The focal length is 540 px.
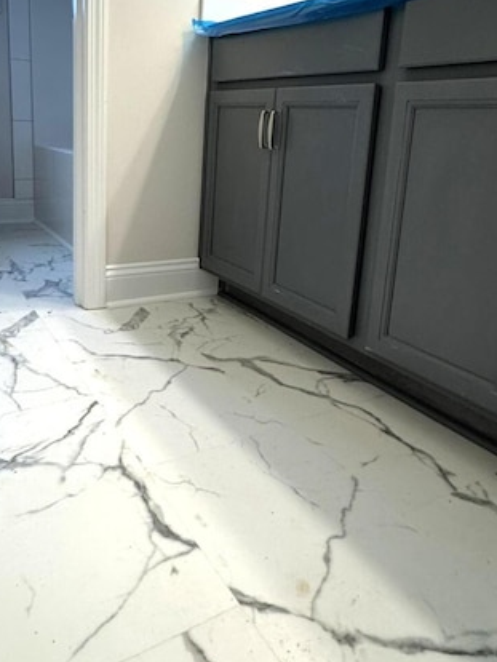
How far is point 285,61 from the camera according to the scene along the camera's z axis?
1251 millimetres

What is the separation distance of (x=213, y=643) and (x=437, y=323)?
2.11 ft

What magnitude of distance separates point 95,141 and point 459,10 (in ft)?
3.22

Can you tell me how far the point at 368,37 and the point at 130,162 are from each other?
784 millimetres

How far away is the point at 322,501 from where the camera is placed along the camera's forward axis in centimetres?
92

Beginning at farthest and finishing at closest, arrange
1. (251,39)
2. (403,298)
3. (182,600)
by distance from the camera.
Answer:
(251,39) → (403,298) → (182,600)

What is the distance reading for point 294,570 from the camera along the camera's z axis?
2.60 ft

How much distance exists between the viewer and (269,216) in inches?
54.9

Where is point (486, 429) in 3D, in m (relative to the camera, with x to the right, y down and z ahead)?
(0.45, 0.17, 1.10)

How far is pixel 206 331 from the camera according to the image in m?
1.52

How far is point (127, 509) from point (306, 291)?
0.67 metres

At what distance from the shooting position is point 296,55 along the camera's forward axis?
1.22 metres

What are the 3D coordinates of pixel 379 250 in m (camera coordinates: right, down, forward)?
(0.27, -0.18, 1.11)

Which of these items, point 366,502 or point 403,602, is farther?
point 366,502

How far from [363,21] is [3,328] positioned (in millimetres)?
1161

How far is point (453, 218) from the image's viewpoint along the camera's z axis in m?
0.97

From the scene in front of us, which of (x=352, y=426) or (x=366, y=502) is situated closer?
(x=366, y=502)

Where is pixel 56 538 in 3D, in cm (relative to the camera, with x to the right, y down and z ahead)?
(-27, 27, 80)

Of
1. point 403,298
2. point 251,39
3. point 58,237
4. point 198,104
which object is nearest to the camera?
point 403,298

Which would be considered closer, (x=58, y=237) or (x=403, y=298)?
(x=403, y=298)

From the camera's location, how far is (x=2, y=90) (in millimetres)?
2533

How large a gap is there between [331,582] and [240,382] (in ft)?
1.79

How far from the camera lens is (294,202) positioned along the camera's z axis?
1308mm
